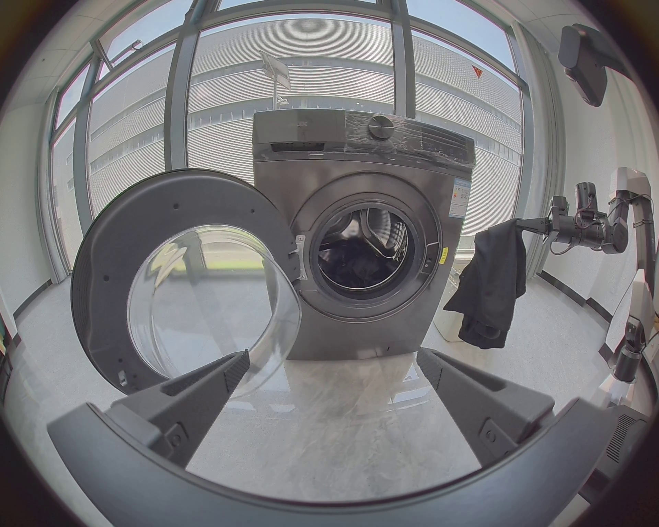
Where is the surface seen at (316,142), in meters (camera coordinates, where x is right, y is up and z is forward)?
(-0.028, 0.267, 0.345)

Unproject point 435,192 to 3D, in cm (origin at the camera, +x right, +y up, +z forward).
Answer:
(28.0, 18.7, 41.1)

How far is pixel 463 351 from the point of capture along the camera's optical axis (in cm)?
68.6

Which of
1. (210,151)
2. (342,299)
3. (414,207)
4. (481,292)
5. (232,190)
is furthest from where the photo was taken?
(210,151)

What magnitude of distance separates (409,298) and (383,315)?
10.6cm

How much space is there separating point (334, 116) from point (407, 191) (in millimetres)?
253

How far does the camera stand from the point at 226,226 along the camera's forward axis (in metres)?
0.258

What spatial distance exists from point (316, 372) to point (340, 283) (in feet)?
1.242

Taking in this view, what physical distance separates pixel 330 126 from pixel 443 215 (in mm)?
376

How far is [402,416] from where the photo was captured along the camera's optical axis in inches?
18.39

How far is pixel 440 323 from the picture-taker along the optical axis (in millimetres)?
813

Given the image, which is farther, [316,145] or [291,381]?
[291,381]

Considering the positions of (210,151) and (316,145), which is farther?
(210,151)

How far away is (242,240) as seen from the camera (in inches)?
11.15

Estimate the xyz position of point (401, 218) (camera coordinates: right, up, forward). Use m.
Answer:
(0.189, 0.119, 0.441)

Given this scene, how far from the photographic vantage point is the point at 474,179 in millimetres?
1139

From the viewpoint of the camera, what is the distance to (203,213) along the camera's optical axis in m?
0.219

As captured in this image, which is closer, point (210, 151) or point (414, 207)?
point (414, 207)

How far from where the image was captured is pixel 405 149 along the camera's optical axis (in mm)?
356

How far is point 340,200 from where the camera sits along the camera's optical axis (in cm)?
42.4

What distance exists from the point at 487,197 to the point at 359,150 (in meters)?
1.633

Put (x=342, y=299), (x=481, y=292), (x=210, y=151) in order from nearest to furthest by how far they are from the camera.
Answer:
1. (x=481, y=292)
2. (x=342, y=299)
3. (x=210, y=151)

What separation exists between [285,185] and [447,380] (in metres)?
0.436
